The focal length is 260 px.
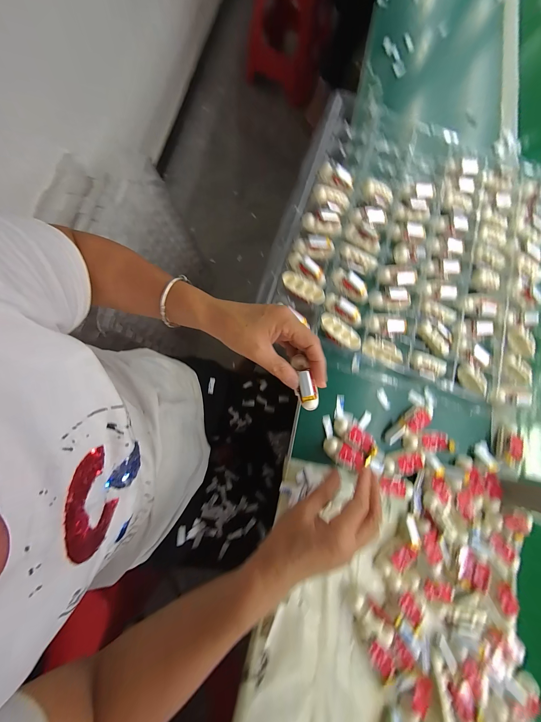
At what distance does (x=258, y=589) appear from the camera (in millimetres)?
249

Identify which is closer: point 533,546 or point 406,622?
point 406,622

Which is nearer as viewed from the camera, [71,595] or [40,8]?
[71,595]

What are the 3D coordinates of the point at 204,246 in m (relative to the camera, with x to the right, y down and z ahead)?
(-0.293, -0.512, 1.141)

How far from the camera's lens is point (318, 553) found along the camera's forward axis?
0.244m

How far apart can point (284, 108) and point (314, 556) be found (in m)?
2.133

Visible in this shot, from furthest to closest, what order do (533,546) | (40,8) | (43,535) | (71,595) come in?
(533,546) > (40,8) > (71,595) > (43,535)

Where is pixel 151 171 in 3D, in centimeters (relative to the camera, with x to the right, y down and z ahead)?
(-36.8, -58.4, 78.9)

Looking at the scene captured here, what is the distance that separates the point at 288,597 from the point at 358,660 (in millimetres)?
154

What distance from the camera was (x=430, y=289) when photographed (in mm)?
412

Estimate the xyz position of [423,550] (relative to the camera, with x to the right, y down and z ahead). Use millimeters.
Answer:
(198, 245, 331)

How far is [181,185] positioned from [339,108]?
3.478 ft

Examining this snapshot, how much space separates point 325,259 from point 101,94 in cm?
72.3

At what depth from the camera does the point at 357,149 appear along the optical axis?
46.2cm

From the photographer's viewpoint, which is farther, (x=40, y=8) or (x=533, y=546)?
(x=533, y=546)

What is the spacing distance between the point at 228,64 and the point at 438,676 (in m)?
2.148

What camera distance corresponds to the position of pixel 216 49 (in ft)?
4.180

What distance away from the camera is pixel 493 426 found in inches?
15.12

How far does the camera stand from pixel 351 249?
389mm

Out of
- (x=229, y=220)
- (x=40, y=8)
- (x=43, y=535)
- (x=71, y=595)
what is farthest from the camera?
(x=229, y=220)

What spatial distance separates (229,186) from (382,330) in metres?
1.222

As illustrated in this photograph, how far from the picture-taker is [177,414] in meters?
0.399

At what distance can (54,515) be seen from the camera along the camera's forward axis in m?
0.198
